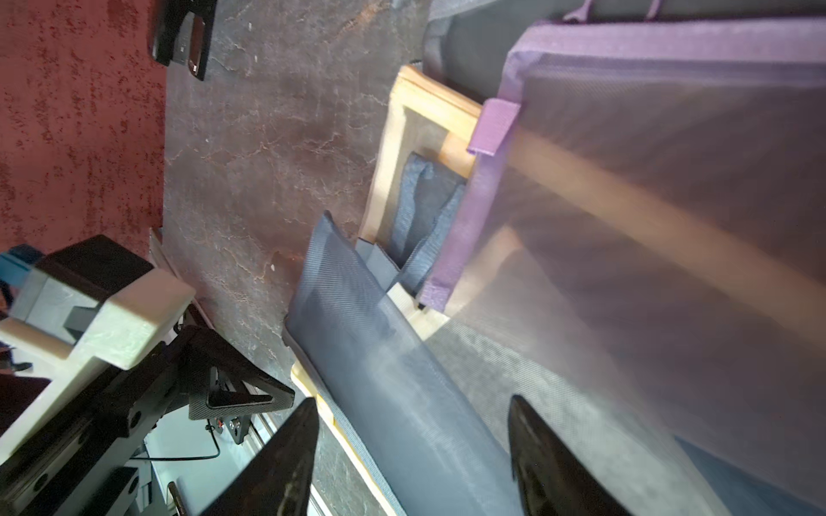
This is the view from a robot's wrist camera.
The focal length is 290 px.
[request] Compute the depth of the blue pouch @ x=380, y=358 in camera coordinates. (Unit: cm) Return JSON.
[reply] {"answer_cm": 16.5}
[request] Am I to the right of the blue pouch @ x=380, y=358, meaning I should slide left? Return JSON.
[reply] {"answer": true}
